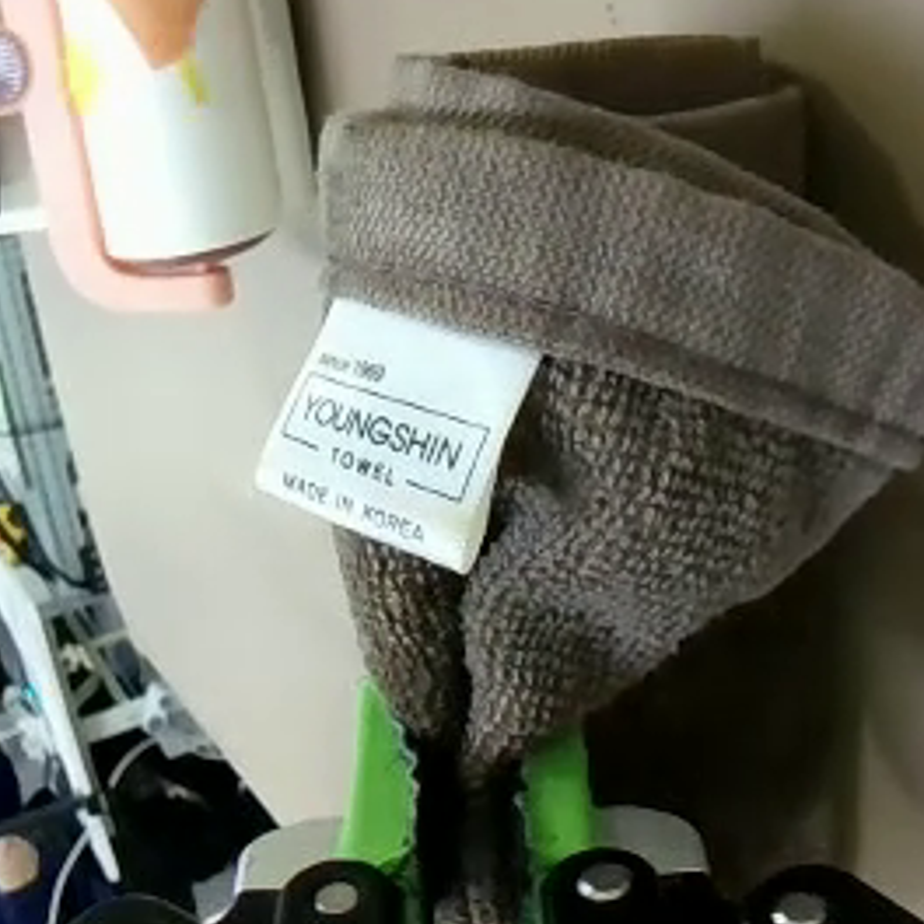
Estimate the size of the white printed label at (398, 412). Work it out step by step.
Real size ≈ 2.1 cm
Edges: (360, 534), (426, 324)
Size in pixels = sqrt((426 - 360)^2 + (534 - 324)^2) = 220 px
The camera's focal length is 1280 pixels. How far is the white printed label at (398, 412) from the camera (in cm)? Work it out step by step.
Depth = focal length * real size / size in pixels = 1280 * 2.1 / 220 = 12.2 cm
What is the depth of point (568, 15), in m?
0.22
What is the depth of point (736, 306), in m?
0.12
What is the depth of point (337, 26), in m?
0.31
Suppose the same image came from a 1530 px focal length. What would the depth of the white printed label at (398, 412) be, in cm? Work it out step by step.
Depth = focal length * real size / size in pixels = 1530 * 2.1 / 220 = 14.6 cm
